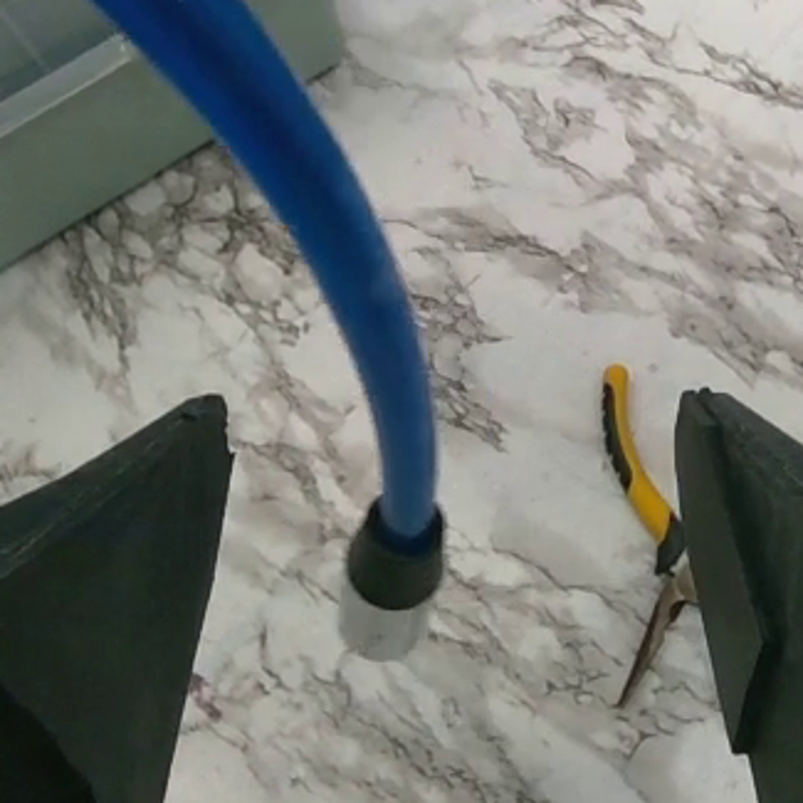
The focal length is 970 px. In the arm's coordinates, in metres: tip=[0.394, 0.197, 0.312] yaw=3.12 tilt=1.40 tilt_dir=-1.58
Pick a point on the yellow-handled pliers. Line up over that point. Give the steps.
Yellow-handled pliers: pixel (660, 520)
Going straight down, the gripper lands at: (558, 693)
Error right in the image ~ 0.048 m
Error up in the image ~ 0.066 m
Image right, in the arm's axes = (cos(yaw), sin(yaw)) = (cos(3.12), sin(3.12)) = (-1.000, 0.022)
Image up, in the arm's axes = (-sin(yaw), cos(yaw)) = (-0.022, -1.000)
Move = error right * image right + error up * image up = 0.048 * (-1.000, 0.022) + 0.066 * (-0.022, -1.000) = (-0.049, -0.065) m
Goal = tip + move = (0.394, 0.197) + (-0.049, -0.065) = (0.345, 0.132) m
Distance to move = sqrt((-0.049)**2 + (-0.065)**2) = 0.081 m
Already lined up (within 0.02 m)? 0.081 >= 0.02, so no
